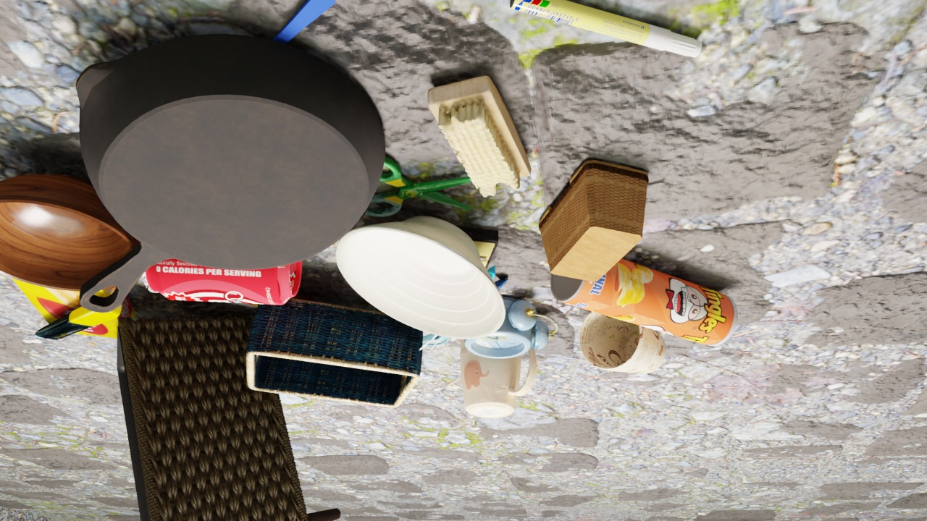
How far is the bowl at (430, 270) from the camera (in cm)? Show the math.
Opposite edges: (340, 239), (504, 320)
True size parallel to the image plane ~ 18.1 cm
Apparent size = sqrt((504 - 340)**2 + (320 - 239)**2) = 183 px
Focal length ~ 660 px
Distance from the camera = focal length * true size / apparent size = 660 * 18.1 / 183 = 65.3 cm
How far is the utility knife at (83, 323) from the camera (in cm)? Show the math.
Opposite edges: (37, 336), (121, 308)
True size parallel to the image plane ~ 10.4 cm
Apparent size = sqrt((121 - 37)**2 + (336 - 308)**2) = 89 px
Distance from the camera = focal length * true size / apparent size = 660 * 10.4 / 89 = 77.1 cm
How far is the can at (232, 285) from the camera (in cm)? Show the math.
Opposite edges: (144, 280), (300, 284)
True size parallel to the image plane ~ 15.8 cm
Apparent size = sqrt((300 - 144)**2 + (284 - 280)**2) = 156 px
Distance from the camera = focal length * true size / apparent size = 660 * 15.8 / 156 = 66.8 cm
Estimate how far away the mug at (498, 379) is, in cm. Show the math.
Opposite edges: (467, 411), (535, 351)
True size parallel to the image plane ~ 12.0 cm
Apparent size = sqrt((535 - 467)**2 + (411 - 351)**2) = 91 px
Distance from the camera = focal length * true size / apparent size = 660 * 12.0 / 91 = 87.0 cm
